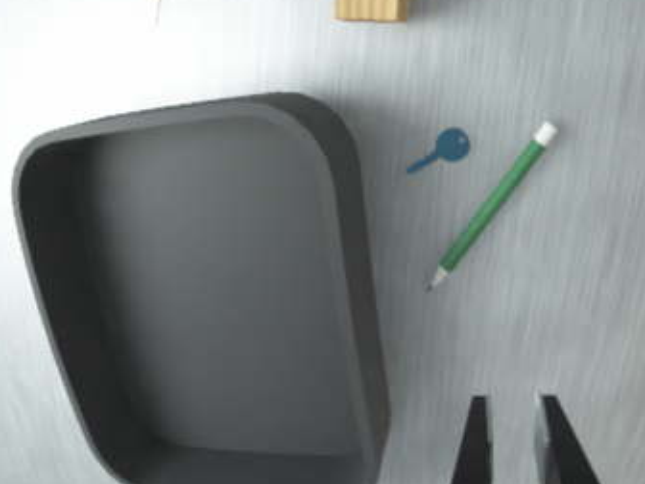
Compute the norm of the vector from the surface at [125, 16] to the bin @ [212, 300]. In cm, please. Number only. 21.1
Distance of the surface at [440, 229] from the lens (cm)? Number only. 36.8
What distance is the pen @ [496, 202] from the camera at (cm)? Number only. 34.3
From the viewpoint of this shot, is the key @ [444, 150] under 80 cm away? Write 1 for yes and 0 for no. 1
